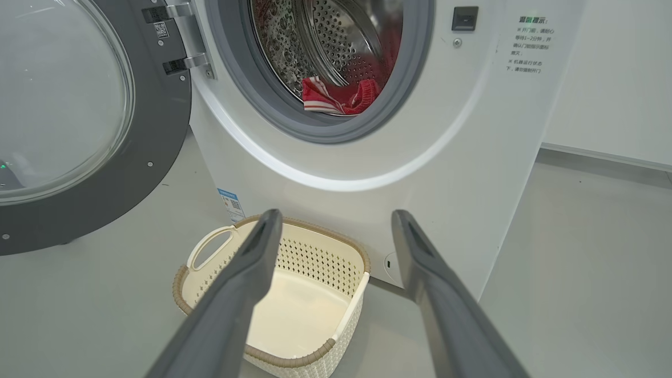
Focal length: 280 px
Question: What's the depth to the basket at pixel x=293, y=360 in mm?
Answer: roughly 336 millimeters

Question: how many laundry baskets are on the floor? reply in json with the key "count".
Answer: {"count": 1}

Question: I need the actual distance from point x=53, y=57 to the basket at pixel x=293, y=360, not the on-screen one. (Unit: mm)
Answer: roughly 461 millimeters

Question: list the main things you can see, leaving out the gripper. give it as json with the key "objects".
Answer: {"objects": ["white washing machine", "open round door", "metal drum", "red and white fabric", "cream basket", "grey floor"]}

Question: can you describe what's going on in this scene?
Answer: a white front-loading washing machine stands with its round door swung open, and some red fabric with white stripes is sitting in the metal drum. an empty cream basket with a brownish rim is on the grey floor in front of it. two dark gripper fingers reach in from the bottom of the view.

